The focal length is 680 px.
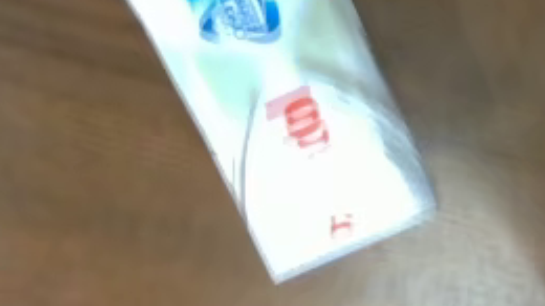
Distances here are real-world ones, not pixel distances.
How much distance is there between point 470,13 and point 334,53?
56 millimetres

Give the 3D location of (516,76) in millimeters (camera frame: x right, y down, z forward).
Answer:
(75, -23, 201)

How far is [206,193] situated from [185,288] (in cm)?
3.7

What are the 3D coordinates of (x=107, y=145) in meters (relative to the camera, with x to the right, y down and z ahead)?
(-0.047, -0.003, 0.203)

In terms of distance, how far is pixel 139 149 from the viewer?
0.20 meters

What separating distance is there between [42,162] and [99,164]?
16mm

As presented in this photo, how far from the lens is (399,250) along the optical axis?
0.759 ft

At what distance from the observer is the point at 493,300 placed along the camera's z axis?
0.25 m

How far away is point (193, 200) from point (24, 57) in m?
0.06

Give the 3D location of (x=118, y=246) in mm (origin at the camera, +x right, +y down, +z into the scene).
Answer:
(-47, 28, 221)

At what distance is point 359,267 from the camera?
23.4cm

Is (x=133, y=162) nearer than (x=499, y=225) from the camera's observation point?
Yes

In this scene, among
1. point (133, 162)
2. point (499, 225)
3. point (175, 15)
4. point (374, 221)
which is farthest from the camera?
point (499, 225)

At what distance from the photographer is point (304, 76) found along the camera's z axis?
15.7cm

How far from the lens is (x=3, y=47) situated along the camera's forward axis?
0.19 metres

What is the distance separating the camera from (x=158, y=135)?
0.20 m

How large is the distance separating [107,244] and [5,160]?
4.0cm

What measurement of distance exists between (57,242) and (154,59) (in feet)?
0.22

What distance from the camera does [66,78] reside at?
0.19m

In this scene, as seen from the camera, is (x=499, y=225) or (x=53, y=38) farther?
(x=499, y=225)

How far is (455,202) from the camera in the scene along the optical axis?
223mm

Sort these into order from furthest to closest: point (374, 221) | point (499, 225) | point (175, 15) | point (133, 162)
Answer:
point (499, 225)
point (133, 162)
point (374, 221)
point (175, 15)
